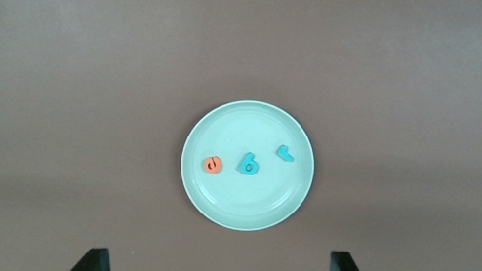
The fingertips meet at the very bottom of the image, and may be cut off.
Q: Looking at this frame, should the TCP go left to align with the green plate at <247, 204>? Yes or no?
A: no
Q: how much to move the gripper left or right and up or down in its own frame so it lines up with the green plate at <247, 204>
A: 13 mm right, then 118 mm down
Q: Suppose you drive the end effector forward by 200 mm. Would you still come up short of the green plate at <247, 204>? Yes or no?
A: yes
